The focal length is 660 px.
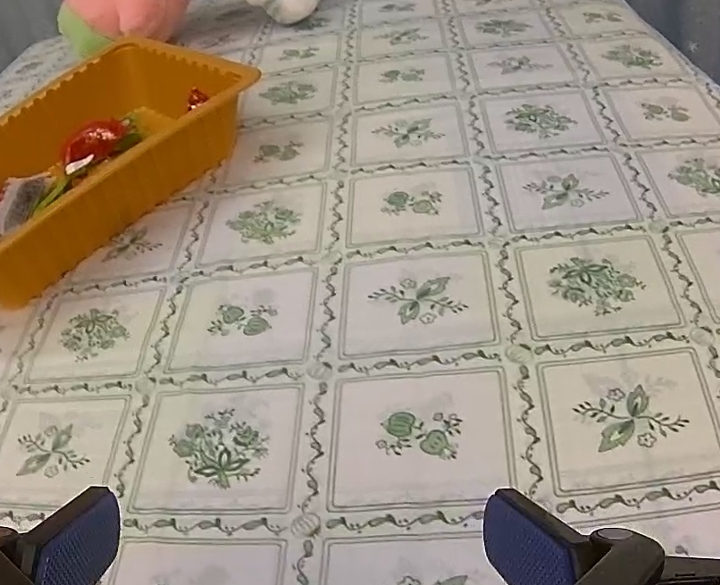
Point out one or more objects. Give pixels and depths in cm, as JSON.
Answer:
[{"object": "tray", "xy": [169, 63], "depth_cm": 54.0}]

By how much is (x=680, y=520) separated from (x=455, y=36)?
1.614 feet

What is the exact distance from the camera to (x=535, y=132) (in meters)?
0.471

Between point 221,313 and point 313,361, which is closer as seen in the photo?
point 313,361

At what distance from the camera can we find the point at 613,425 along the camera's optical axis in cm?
29.1

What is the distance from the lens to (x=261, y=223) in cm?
44.7

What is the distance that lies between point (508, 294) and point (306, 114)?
0.860 ft

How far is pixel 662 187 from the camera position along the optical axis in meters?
0.404

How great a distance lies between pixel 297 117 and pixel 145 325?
0.233 m

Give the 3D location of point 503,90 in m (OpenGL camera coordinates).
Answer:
(0.117, 0.163, -0.516)

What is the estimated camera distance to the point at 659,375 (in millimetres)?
305

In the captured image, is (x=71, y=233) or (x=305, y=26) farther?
(x=305, y=26)

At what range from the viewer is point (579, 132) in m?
0.464

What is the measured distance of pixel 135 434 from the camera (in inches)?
13.22

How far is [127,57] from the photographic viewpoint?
57.9 centimetres

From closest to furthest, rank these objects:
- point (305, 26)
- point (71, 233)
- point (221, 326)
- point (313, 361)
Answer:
point (313, 361), point (221, 326), point (71, 233), point (305, 26)

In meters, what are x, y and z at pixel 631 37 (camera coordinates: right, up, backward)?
(0.253, 0.237, -0.551)

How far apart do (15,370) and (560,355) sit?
32.8 cm
